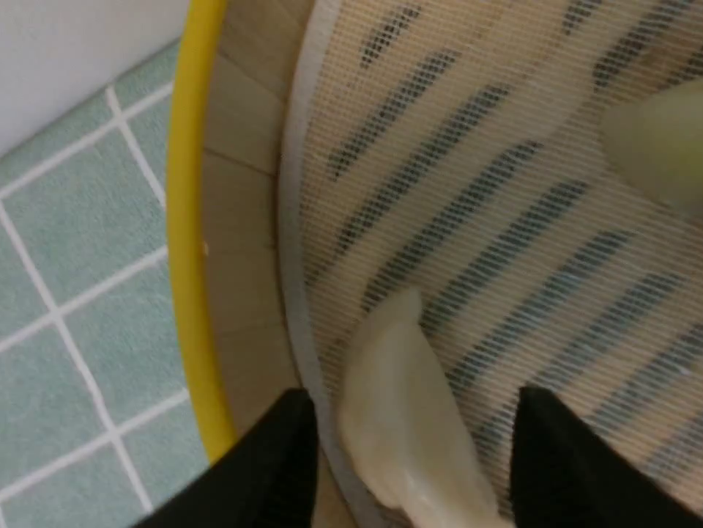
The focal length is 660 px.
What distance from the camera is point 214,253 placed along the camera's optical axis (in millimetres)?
128

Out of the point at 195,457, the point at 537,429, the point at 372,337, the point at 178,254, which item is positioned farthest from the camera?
the point at 195,457

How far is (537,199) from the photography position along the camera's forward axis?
142 millimetres

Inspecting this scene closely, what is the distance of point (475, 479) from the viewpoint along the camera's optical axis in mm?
140

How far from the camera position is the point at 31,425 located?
207mm

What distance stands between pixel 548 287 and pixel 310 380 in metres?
0.056

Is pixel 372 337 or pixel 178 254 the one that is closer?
pixel 178 254

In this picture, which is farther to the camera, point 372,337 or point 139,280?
point 139,280

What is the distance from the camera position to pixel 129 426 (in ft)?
0.650

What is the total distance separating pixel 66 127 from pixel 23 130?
0.014 meters

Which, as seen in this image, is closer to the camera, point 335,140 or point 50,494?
point 335,140

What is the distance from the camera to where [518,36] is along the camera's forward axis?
0.146 meters

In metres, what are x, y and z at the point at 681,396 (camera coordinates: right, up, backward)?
(0.068, -0.027, -0.133)

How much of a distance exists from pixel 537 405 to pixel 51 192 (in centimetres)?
16.5

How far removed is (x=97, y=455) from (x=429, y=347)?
0.113 m

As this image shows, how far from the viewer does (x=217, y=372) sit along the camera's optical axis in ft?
0.399

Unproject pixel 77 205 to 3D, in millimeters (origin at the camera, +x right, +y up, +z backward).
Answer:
(-81, 17, -205)

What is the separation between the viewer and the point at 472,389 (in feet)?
0.472

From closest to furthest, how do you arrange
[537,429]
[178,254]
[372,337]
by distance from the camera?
[537,429] < [178,254] < [372,337]

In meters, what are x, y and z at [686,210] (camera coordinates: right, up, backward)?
(0.070, 0.011, -0.134)

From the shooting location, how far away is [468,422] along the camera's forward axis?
5.67 inches

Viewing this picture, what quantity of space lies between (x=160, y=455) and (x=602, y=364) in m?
0.127

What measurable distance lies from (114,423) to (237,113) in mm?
111
